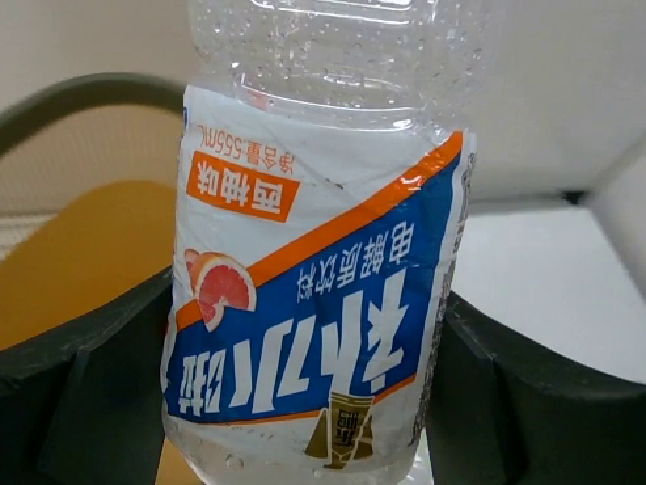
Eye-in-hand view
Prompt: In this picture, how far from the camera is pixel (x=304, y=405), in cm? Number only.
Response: 9.7

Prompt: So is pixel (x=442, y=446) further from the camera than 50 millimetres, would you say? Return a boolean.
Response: True

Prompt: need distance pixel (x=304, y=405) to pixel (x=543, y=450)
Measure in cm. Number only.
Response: 4.7

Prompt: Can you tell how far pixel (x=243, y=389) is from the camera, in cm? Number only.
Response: 9.9

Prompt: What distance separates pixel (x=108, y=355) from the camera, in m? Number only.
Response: 0.092

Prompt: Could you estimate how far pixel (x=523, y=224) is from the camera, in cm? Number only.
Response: 81.3

